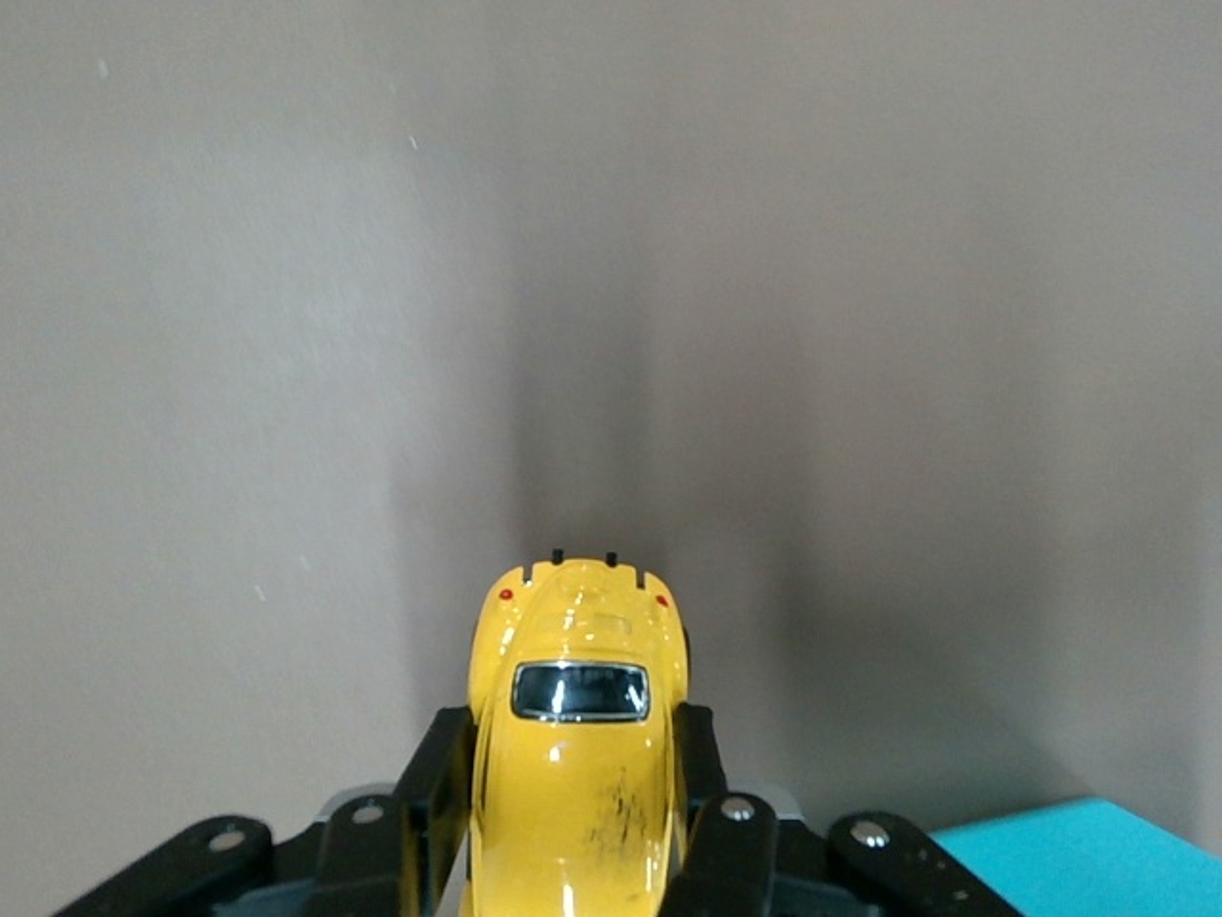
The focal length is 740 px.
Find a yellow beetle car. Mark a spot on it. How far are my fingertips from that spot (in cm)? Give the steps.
Where the fingertips would meet: at (570, 746), depth ≈ 16.4 cm
Yellow beetle car: at (579, 650), depth ≈ 14.2 cm
Ahead = object depth − fingertip depth = 14.2 − 16.4 = -2.2 cm
Right of the fingertips ≈ 0.3 cm
Down from the fingertips ≈ -2.7 cm
Total distance = √(ahead² + right² + down²) = √((-2.2)² + 0.3² + (-2.7)²) = 3.5 cm
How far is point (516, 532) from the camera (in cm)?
26.7
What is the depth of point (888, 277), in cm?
28.5
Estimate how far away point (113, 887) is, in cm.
9.8
